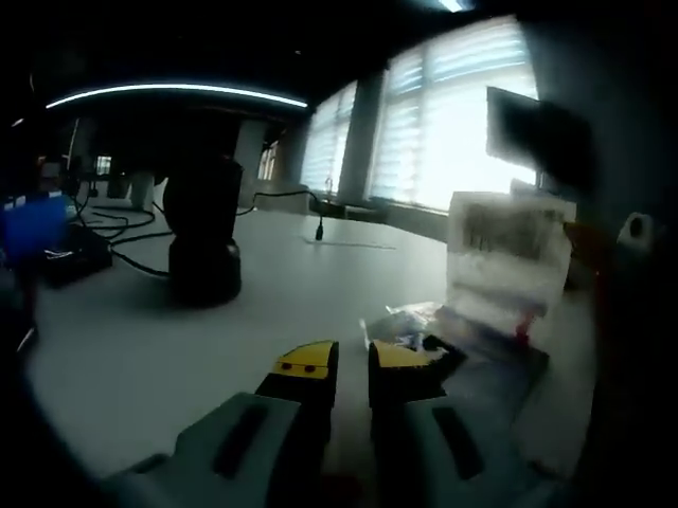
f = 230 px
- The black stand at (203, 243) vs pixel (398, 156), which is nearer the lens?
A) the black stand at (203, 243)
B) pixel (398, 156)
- A
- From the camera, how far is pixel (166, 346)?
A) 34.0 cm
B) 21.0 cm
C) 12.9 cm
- C
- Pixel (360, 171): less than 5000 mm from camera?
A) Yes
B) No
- A
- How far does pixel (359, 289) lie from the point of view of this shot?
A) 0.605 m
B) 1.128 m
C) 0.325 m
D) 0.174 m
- C
